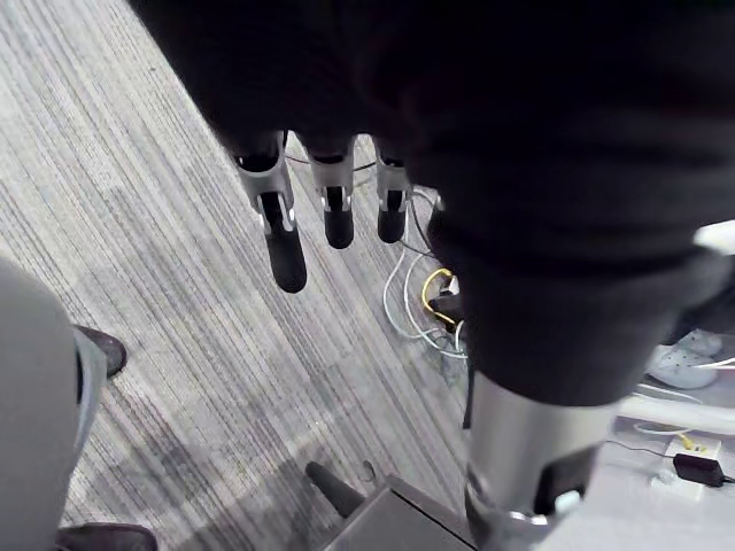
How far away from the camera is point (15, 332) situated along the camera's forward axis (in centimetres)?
15.3

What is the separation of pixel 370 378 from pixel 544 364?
69.2cm

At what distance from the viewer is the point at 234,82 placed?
72 millimetres

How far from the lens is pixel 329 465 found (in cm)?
66.9

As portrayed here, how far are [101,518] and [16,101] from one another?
2.031 feet

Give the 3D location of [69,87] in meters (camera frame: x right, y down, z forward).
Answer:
(-0.462, -0.303, 0.514)

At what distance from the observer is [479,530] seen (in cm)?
8.8

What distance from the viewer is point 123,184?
0.53 meters

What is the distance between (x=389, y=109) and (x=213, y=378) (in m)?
0.63

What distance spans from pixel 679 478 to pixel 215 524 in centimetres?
93.2

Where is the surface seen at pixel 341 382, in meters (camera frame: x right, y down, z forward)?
(-0.071, 0.192, 0.700)

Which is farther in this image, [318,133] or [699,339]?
[699,339]

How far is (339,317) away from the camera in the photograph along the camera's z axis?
71.3cm

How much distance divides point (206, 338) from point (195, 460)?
0.657 ft

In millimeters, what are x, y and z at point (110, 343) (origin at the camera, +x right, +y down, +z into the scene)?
(-386, 80, 503)

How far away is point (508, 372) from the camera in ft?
0.22

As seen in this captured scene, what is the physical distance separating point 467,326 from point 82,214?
639 millimetres

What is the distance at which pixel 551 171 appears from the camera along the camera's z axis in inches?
1.87

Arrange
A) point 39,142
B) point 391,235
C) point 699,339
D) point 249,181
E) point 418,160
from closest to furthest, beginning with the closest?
point 418,160
point 249,181
point 391,235
point 39,142
point 699,339

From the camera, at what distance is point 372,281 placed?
2.455 ft

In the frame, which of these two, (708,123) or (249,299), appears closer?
(708,123)

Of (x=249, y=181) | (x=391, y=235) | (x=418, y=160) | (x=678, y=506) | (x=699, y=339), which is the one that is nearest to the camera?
(x=418, y=160)

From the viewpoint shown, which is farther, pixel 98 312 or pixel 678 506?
pixel 678 506
